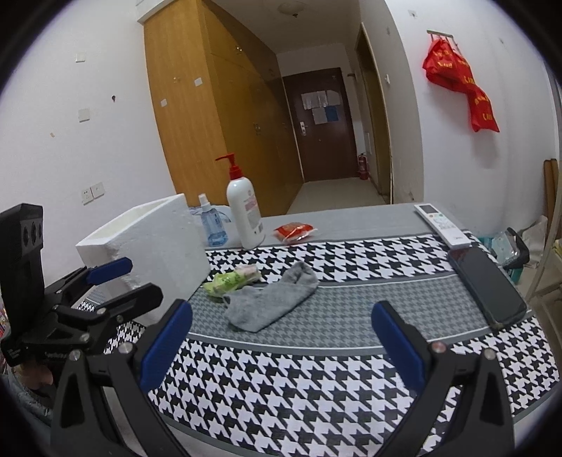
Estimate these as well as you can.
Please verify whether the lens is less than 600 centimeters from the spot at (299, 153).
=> Yep.
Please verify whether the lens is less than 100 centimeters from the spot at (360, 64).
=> Nope.
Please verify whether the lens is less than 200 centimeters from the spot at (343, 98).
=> Nope.
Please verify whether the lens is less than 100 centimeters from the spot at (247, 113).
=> Nope.
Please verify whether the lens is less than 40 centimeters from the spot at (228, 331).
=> Yep.
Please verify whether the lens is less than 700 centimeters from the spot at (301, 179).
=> Yep.
